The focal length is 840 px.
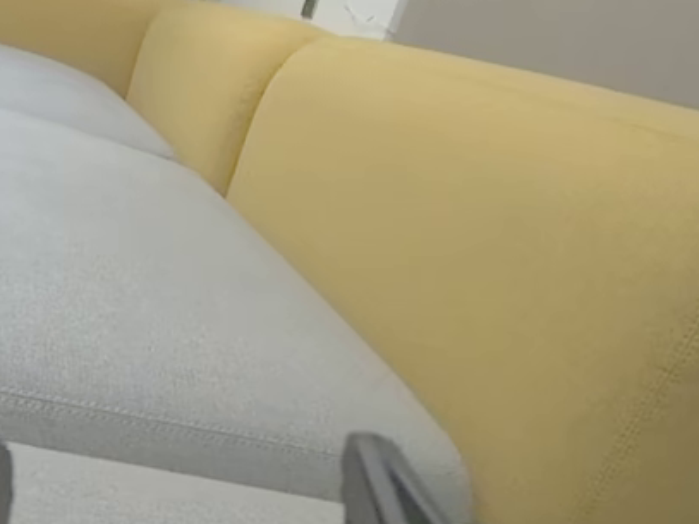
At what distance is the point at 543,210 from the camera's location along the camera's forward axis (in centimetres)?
86.1

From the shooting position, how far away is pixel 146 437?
58.4cm

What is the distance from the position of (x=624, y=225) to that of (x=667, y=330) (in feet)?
0.343

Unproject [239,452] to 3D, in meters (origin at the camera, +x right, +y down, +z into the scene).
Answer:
(-0.081, 0.142, 0.619)

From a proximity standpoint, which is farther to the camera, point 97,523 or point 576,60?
point 576,60

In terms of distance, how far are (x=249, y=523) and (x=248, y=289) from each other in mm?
474

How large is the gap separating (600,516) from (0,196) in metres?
0.663

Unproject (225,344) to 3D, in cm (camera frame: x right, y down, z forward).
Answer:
(-10.4, 6.9, 70.7)

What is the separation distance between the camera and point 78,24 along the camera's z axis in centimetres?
267.7

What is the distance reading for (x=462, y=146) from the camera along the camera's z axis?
101.5cm

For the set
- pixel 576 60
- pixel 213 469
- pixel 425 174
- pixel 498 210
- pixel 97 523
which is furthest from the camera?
pixel 576 60

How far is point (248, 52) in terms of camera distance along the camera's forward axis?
1.755 m

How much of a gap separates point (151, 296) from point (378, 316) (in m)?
0.374

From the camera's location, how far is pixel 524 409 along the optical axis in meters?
0.794

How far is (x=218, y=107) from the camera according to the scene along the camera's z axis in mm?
1803

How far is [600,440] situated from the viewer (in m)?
0.731

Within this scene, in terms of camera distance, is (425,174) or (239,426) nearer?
(239,426)

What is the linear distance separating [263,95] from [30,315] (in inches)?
42.35

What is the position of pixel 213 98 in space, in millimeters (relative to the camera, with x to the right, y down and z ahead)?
(-292, -346, 1836)

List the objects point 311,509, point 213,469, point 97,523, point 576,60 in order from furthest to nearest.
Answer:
point 576,60 → point 213,469 → point 311,509 → point 97,523

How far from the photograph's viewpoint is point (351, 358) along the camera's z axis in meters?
0.837

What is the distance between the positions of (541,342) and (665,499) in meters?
0.166
